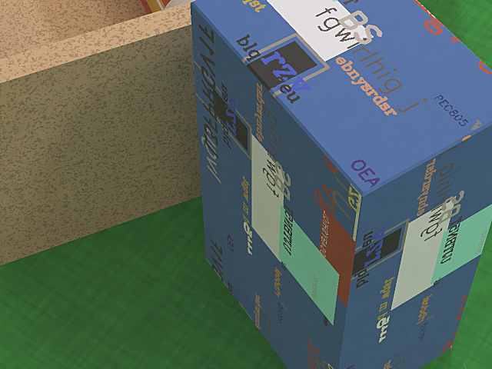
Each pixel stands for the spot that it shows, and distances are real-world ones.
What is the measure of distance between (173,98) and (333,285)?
0.131m

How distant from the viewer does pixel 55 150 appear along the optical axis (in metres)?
0.473

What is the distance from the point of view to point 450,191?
0.369 metres

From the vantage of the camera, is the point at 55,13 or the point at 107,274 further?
the point at 55,13

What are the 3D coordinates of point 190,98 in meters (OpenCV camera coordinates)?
(-0.025, -0.038, 0.483)

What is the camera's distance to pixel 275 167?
1.270 feet

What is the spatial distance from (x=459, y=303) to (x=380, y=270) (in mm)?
86

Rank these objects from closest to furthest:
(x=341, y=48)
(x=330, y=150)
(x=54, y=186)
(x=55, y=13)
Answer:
(x=330, y=150)
(x=341, y=48)
(x=54, y=186)
(x=55, y=13)

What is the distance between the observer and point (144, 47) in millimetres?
447

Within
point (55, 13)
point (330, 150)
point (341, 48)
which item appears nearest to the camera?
point (330, 150)

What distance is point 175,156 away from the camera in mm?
511

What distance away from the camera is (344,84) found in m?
0.361

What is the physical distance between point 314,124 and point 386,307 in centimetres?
9.4

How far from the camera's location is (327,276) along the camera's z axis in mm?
392

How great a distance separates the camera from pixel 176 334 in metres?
0.498

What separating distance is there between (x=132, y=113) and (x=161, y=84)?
0.063ft

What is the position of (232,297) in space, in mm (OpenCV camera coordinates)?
(-6, 53, 509)

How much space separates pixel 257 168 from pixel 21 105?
107 mm

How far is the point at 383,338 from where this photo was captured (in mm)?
433

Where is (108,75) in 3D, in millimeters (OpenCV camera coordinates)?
(-57, -45, 451)
